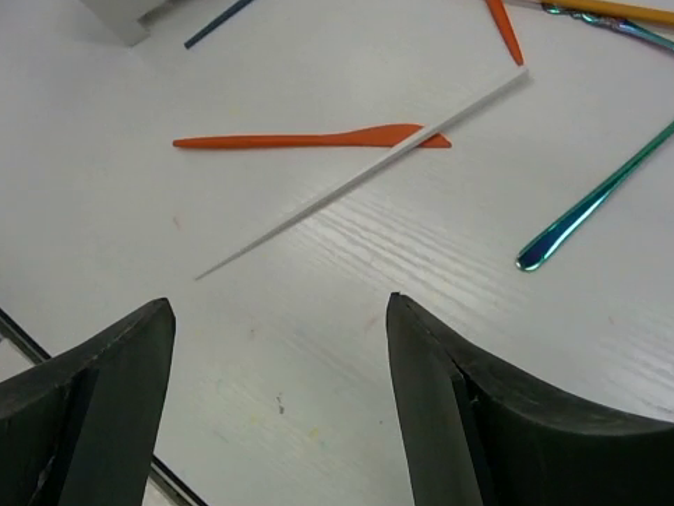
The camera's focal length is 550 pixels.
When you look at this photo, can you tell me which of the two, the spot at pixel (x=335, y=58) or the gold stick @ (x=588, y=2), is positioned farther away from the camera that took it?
spot at pixel (x=335, y=58)
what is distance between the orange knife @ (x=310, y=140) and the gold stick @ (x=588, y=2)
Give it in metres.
0.173
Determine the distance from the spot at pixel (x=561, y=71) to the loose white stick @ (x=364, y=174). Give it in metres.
0.121
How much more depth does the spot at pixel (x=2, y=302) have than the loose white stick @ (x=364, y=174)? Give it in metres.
0.068
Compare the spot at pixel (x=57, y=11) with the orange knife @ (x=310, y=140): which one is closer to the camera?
orange knife @ (x=310, y=140)
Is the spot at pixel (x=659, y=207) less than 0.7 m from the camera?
Yes
